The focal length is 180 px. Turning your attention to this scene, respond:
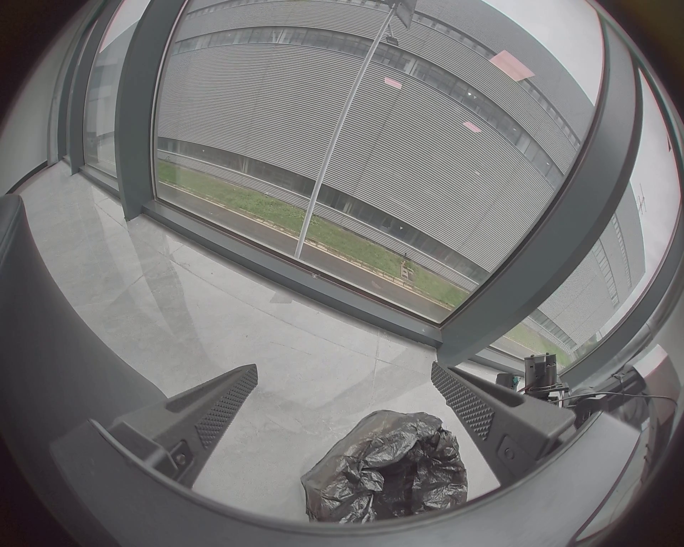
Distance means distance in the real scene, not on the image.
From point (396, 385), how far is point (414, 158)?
62.9 cm

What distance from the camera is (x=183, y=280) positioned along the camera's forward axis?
458mm

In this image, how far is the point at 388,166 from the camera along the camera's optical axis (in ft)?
1.393

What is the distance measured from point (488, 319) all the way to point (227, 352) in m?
0.737

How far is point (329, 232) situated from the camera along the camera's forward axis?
1.846 feet

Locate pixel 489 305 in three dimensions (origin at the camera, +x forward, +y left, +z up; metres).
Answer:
(0.490, -0.467, -0.092)

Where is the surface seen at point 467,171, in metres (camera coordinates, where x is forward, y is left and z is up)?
(0.385, -0.323, 0.270)

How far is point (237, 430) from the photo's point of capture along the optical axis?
0.281 metres

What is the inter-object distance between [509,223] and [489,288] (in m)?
0.220

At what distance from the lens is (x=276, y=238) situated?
607mm

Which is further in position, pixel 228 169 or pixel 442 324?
pixel 442 324

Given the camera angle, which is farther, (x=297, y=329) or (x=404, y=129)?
(x=297, y=329)

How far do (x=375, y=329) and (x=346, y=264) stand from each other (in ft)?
0.789

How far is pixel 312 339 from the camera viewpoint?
0.507m

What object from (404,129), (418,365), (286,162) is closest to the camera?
(404,129)

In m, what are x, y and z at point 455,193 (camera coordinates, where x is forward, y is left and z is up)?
(0.423, -0.303, 0.221)

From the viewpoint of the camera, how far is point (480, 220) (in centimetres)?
44.6

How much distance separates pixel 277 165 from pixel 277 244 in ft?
0.861

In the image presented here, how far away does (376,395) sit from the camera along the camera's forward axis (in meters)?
0.452

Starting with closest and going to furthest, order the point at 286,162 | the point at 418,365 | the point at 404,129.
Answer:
the point at 404,129, the point at 286,162, the point at 418,365

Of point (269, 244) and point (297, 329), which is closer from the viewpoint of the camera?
point (297, 329)

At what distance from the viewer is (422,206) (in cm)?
46.4

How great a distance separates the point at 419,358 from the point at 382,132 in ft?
2.282
